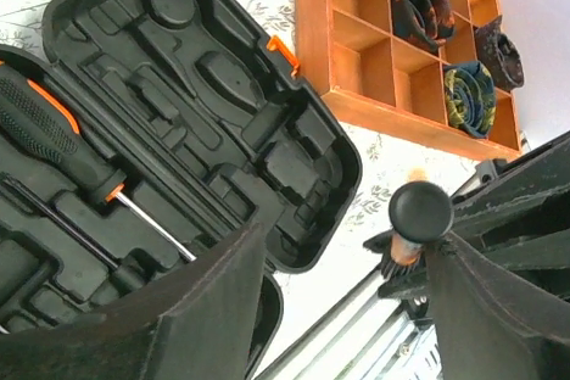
Should a rope on the black-ribbed screwdriver at pixel x=20, y=106 be pulled leftwards to centre it in the frame? Answer: no
Relative to the black-ribbed screwdriver at pixel x=20, y=106, is steering to the right a move away from or toward it? Answer: away from
